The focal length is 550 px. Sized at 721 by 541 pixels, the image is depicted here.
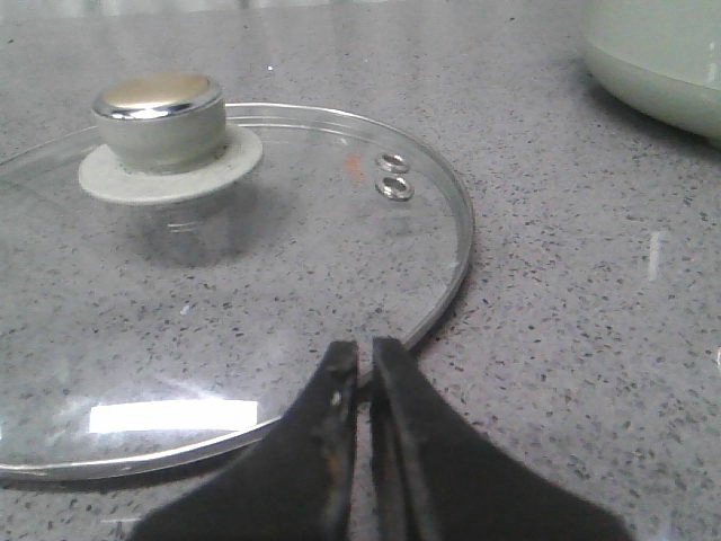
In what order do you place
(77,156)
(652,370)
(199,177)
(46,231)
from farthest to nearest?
(77,156)
(46,231)
(199,177)
(652,370)

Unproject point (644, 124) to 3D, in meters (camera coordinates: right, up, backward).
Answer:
(0.160, 0.070, -0.316)

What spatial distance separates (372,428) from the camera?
107 mm

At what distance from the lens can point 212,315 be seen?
202 mm

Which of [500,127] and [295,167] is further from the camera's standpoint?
[500,127]

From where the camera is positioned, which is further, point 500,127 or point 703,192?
point 500,127

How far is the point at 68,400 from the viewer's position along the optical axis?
0.17 meters

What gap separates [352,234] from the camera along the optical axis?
9.50 inches

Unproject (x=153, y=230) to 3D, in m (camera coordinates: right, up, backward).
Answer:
(-0.093, 0.008, -0.250)

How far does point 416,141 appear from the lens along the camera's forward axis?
1.008ft

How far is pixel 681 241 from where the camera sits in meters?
0.23

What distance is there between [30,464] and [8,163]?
218mm

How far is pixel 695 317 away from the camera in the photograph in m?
0.19

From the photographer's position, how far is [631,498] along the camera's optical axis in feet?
0.46

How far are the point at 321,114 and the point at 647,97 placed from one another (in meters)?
0.18

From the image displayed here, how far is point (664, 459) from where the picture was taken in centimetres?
14.9

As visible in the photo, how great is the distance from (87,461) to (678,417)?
166 millimetres

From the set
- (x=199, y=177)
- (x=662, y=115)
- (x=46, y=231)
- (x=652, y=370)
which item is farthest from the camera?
(x=662, y=115)

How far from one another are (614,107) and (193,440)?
0.30 m

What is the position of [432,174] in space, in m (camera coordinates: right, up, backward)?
(0.036, 0.037, -0.281)

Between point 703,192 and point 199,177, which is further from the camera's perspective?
point 703,192

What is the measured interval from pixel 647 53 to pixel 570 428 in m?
0.21

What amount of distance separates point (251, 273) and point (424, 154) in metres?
0.12
